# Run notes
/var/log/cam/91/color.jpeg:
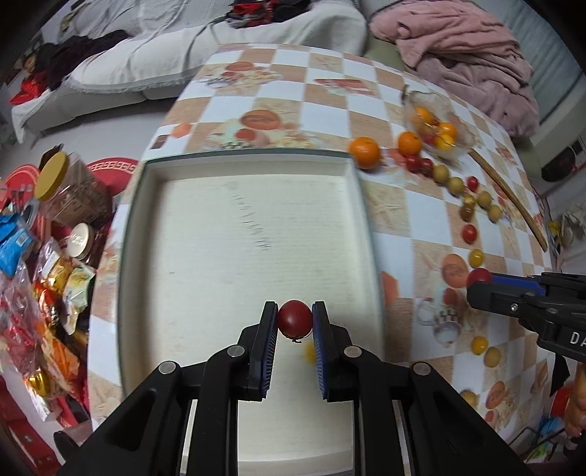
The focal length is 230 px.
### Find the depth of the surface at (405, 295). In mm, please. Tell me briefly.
Roughly 199 millimetres.

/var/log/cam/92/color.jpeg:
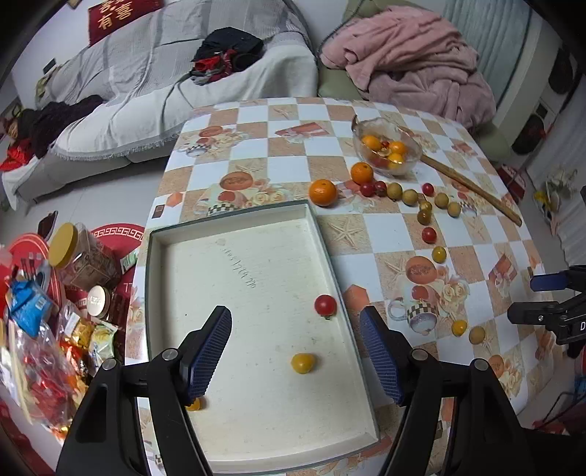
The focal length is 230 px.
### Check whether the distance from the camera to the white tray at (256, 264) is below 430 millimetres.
yes

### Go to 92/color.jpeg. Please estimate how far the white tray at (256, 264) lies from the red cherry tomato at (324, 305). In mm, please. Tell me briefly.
approx 94 millimetres

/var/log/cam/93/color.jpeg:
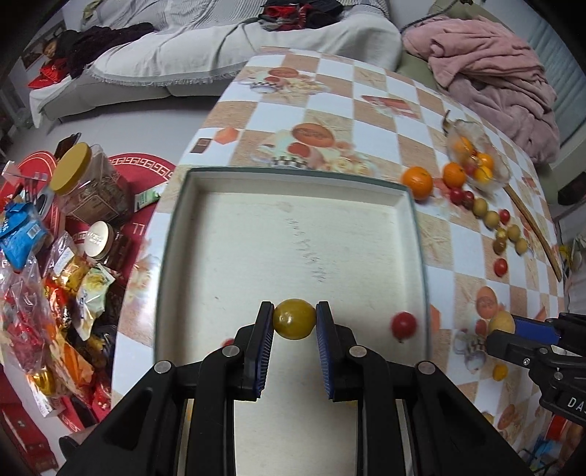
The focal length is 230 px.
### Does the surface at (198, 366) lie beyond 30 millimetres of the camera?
yes

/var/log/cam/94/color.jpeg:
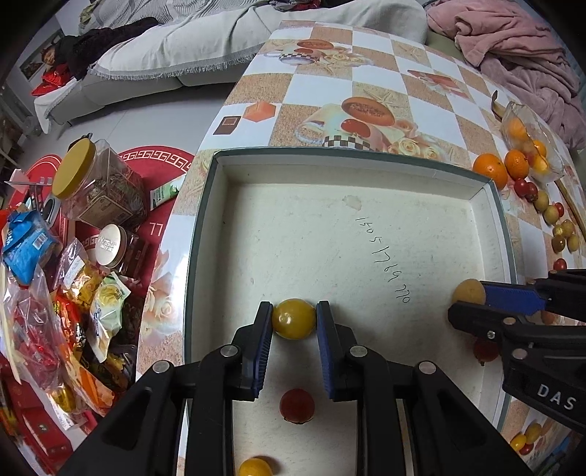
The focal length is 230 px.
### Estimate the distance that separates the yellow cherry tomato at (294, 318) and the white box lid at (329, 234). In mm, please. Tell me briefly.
approx 58 millimetres

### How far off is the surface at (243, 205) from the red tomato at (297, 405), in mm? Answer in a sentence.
It comes to 129 millimetres.

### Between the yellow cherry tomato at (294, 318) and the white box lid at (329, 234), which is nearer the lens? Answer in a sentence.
That would be the yellow cherry tomato.

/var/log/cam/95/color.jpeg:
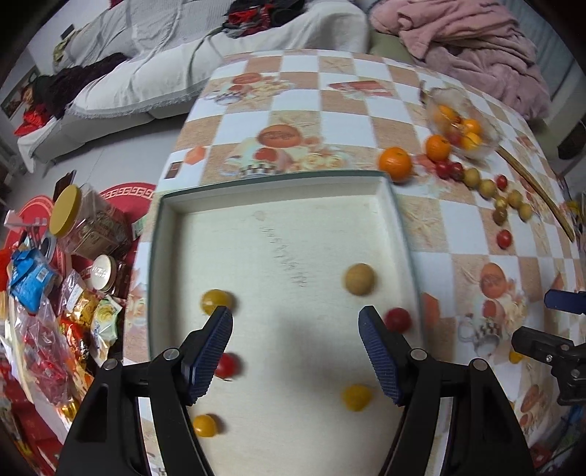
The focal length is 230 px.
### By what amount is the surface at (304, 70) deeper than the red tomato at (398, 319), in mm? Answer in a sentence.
It's 141 millimetres deeper.

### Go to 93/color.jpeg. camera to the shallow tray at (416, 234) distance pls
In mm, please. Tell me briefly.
186 millimetres.

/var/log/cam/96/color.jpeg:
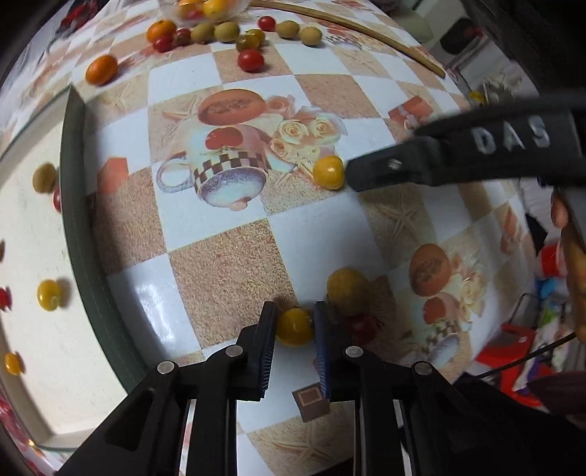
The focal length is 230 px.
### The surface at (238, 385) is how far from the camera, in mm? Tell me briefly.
Estimated at 65 millimetres.

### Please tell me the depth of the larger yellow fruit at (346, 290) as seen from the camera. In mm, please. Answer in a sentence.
The depth is 119 millimetres.

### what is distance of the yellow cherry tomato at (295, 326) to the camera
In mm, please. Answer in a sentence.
It's about 110 millimetres away.

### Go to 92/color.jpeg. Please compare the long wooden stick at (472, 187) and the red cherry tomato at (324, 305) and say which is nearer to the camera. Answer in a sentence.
The red cherry tomato is nearer.

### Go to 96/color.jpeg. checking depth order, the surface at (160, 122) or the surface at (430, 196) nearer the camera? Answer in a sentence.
The surface at (160, 122) is closer to the camera.

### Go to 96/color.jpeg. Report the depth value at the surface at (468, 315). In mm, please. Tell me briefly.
About 157 millimetres.

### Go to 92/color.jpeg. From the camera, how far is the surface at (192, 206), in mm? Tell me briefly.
Around 307 millimetres.

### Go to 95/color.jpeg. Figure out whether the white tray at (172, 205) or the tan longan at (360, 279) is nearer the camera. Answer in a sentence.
It looks like the tan longan is nearer.

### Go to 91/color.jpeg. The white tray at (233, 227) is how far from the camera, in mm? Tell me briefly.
Close to 198 millimetres.

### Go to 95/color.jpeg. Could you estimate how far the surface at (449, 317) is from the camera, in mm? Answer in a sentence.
I'd say 171 millimetres.

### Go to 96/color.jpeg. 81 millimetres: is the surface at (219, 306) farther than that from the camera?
yes

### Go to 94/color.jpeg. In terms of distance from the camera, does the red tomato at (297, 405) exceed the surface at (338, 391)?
yes

